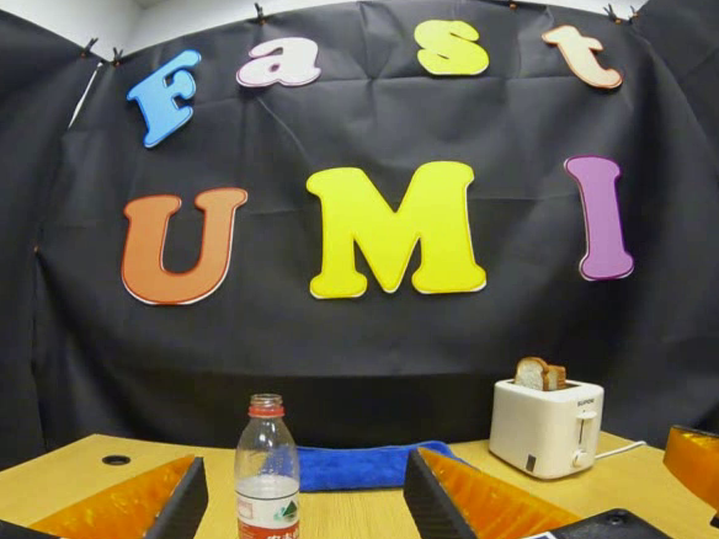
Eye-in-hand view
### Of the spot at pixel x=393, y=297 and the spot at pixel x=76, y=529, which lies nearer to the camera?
spot at pixel x=76, y=529

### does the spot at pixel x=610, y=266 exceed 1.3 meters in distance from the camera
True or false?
False

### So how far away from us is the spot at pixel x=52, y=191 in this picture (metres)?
0.790

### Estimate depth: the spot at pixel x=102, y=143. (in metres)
0.865

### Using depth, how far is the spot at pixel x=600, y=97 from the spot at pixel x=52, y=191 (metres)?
1.464

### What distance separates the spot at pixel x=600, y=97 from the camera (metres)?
0.800

